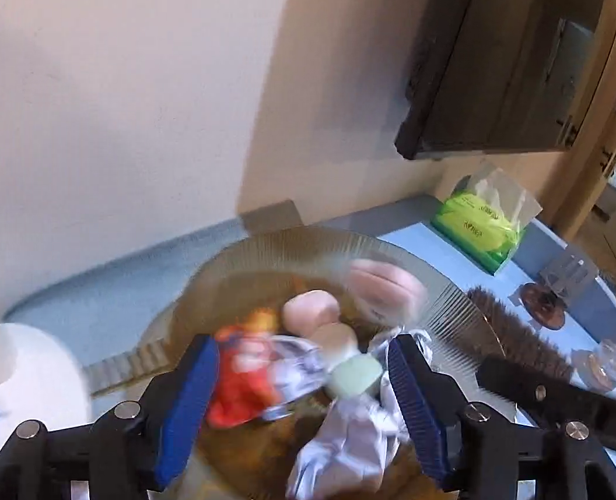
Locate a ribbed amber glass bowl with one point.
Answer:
[456,309]

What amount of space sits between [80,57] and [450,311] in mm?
338

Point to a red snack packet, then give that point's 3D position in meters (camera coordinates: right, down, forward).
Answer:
[240, 379], at (-0.036, 0.070, 0.184)

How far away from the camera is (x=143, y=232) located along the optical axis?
27.8 centimetres

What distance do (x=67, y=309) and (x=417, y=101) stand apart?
1.106ft

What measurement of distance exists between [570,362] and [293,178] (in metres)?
0.437

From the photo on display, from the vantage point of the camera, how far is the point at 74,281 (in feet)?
0.845

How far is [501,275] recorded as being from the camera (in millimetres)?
485

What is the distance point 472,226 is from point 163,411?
49.2 centimetres

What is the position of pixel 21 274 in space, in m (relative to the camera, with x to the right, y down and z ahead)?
(-0.225, 0.020, 0.216)

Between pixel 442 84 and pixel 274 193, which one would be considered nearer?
pixel 442 84

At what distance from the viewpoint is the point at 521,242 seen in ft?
1.643

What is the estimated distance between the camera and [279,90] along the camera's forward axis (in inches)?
10.52

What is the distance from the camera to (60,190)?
0.670ft

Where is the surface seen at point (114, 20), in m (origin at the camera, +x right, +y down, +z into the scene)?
(-0.112, -0.134, 0.154)

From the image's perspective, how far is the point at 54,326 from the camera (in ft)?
0.804

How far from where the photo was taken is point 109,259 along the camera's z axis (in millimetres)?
272

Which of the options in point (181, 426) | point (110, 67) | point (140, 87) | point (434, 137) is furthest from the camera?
point (434, 137)
